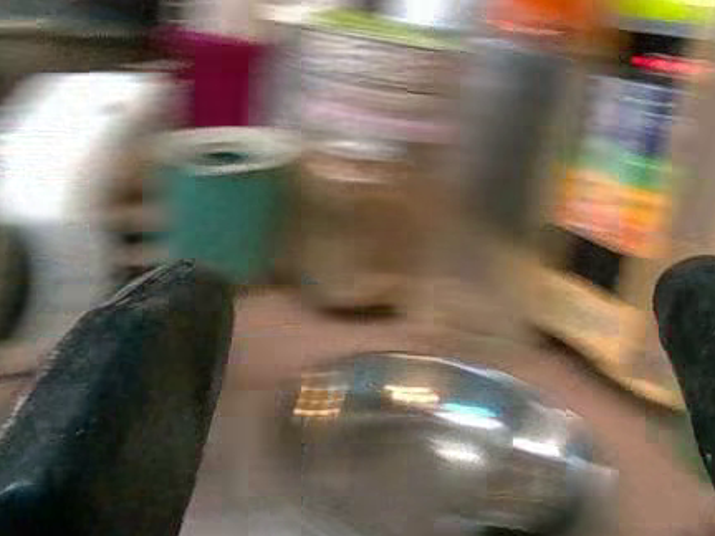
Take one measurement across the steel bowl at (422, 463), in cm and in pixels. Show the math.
Actual size ≈ 14.7 cm
Opposite edges: (283, 432), (609, 505)
Apparent size = sqrt((609 - 283)^2 + (505 - 432)^2) = 334 px
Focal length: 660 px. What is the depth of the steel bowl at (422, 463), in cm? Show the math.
Depth = focal length * actual size / apparent size = 660 * 14.7 / 334 = 29.0 cm
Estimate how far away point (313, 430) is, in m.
0.315
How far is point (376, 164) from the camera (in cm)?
43.1
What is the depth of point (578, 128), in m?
0.411
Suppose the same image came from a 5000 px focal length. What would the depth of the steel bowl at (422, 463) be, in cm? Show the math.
Depth = focal length * actual size / apparent size = 5000 * 14.7 / 334 = 220.1 cm
